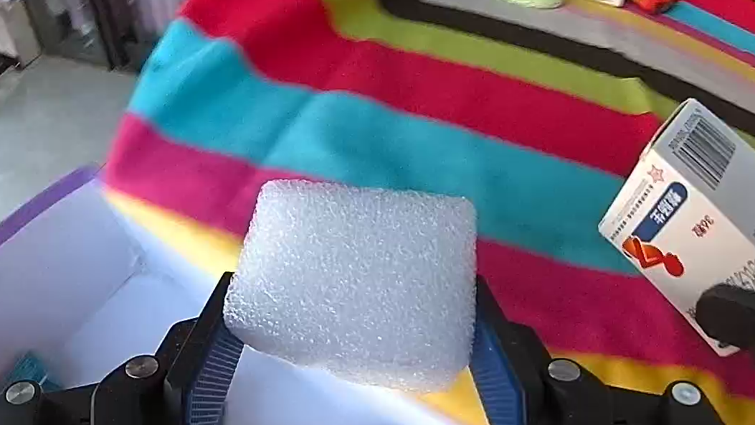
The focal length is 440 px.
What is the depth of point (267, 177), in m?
0.20
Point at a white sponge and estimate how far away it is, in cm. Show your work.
Pixel: (356, 283)
Edge pixels: (238, 267), (474, 299)
Size in the image = √((474 - 238)² + (299 - 267)²) = 238 px
Physical size ≈ 5.9 cm
Depth = focal length × physical size / size in the image = 440 × 5.9 / 238 = 10.9 cm
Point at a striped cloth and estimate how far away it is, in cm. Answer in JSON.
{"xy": [344, 43], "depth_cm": 28.0}
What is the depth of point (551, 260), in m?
0.17
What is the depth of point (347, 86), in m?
0.24
